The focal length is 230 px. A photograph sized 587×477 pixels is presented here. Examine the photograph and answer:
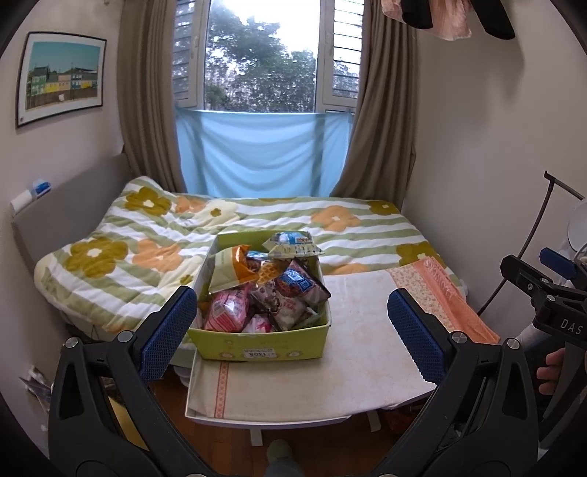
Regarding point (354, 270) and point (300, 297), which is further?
point (354, 270)

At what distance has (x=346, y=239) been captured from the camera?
1.140 metres

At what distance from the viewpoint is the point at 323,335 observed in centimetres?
34.9

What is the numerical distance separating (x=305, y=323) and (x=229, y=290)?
0.531ft

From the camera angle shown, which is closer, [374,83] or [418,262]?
[418,262]

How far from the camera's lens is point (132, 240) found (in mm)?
875

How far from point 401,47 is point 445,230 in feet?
4.304

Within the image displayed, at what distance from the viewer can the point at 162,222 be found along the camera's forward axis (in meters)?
1.096

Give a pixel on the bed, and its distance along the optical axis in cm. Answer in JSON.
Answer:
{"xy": [154, 238], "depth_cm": 98.2}

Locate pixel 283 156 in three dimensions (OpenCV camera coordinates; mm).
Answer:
(-80, -519, 1663)

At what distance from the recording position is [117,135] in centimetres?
119.0

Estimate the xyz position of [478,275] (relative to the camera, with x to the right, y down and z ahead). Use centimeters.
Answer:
(91.5, 25.2, 82.5)

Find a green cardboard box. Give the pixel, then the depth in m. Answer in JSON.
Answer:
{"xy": [257, 348], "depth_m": 0.344}

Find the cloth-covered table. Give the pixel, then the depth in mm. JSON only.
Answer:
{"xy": [349, 374], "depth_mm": 364}

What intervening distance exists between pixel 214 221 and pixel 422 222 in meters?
1.324

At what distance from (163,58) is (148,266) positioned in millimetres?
1326

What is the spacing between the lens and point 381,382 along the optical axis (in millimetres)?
340

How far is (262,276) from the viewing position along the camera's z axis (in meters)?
0.461

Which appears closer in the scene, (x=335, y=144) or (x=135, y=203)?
(x=135, y=203)

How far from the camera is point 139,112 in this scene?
1.157 metres
